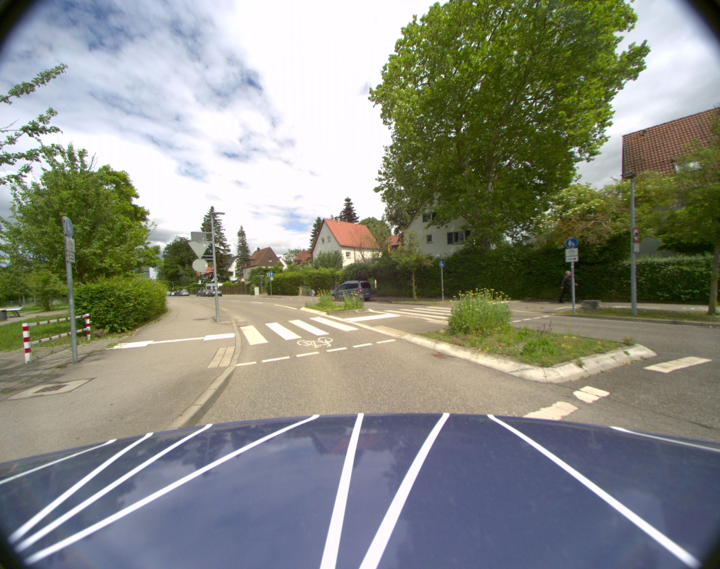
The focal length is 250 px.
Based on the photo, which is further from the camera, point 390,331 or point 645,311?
point 645,311

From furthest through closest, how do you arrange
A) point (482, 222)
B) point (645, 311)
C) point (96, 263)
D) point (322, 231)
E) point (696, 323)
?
point (322, 231)
point (482, 222)
point (645, 311)
point (96, 263)
point (696, 323)

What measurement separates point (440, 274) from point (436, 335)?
42.4 feet

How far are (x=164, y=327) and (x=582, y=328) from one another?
16.0 metres

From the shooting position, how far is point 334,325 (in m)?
10.4

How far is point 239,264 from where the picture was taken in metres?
74.6

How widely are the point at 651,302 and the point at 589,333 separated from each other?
8403 millimetres

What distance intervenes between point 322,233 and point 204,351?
3600 centimetres

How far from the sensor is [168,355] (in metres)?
6.74

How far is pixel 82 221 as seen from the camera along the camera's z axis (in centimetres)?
906

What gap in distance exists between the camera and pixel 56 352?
7.52 m

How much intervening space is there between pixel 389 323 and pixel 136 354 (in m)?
8.08

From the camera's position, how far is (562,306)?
1327 centimetres

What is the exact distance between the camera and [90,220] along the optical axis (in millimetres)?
9609

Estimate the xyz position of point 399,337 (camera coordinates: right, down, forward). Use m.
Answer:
(1.18, 1.56, 7.82)

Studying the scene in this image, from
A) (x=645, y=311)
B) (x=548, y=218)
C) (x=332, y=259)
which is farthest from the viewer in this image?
(x=332, y=259)

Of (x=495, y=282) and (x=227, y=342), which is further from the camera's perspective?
(x=495, y=282)

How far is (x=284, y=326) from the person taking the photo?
11056 millimetres

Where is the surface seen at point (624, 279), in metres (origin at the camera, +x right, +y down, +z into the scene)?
(13.16, -0.41, 12.66)

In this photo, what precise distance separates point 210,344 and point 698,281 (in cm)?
1989

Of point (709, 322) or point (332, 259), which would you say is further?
point (332, 259)

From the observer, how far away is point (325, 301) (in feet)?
50.1

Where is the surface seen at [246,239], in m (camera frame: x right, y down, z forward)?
(-34.66, -14.31, 76.28)
